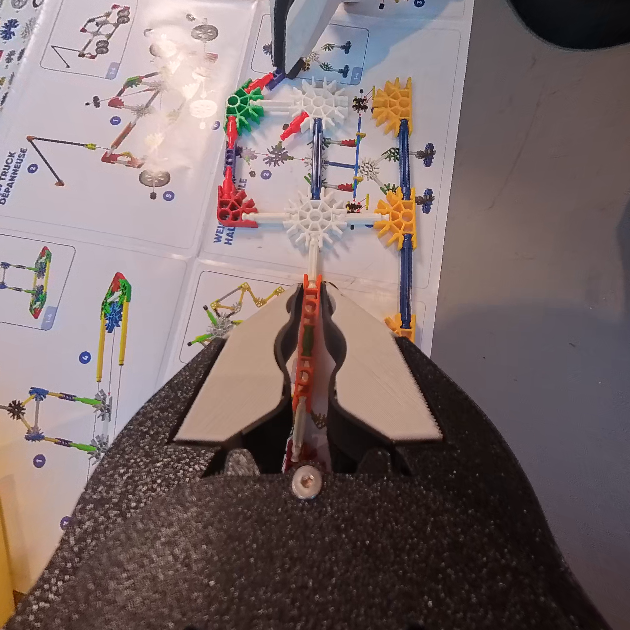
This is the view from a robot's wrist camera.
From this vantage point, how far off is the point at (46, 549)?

0.136 metres.

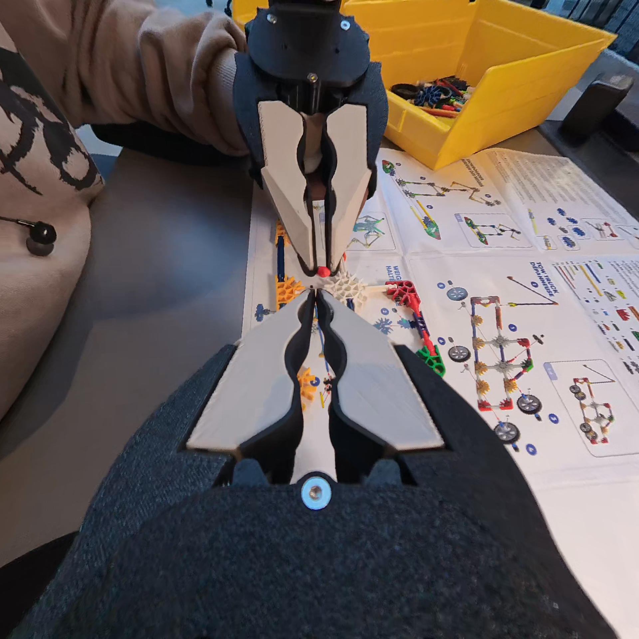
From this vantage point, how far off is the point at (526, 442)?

0.175 metres.

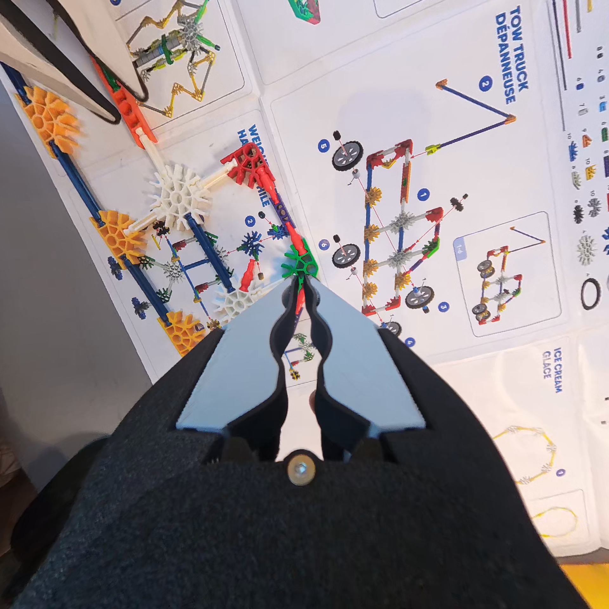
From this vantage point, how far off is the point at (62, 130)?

0.154 metres.

